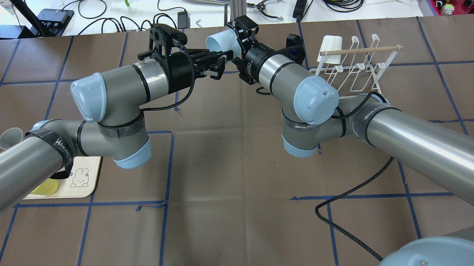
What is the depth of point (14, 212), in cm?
80.6
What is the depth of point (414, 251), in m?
0.20
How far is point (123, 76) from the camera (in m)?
0.44
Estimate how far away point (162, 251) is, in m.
0.74
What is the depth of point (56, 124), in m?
0.49
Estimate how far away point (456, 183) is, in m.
0.31
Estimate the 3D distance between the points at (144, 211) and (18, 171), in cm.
44.9
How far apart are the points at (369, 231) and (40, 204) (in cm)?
100.0
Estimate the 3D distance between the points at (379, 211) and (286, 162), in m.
0.30
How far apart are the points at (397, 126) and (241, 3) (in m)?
0.76
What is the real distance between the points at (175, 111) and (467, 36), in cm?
114.8
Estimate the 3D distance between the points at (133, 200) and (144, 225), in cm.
8.7
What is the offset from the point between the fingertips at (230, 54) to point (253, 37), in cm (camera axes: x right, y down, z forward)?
4.9, -1.9, -5.8
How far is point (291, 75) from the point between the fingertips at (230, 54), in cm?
20.4
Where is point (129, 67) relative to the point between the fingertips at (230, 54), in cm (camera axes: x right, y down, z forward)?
-17.5, 6.8, -15.0
